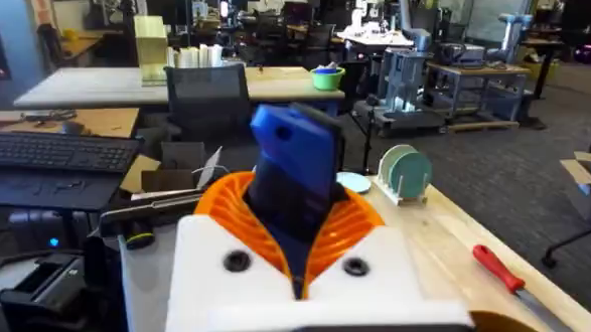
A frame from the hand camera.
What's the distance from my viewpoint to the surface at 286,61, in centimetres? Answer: 538.6 centimetres or so.
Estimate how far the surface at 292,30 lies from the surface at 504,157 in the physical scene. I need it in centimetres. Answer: Straight line: 341.4 centimetres.
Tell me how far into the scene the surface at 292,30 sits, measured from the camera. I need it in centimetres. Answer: Roughly 551.2 centimetres from the viewpoint.
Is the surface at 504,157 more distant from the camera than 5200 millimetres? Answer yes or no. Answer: no
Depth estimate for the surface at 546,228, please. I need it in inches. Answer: Depth: 99.8 inches.
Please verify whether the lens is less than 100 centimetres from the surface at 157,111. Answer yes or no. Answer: no
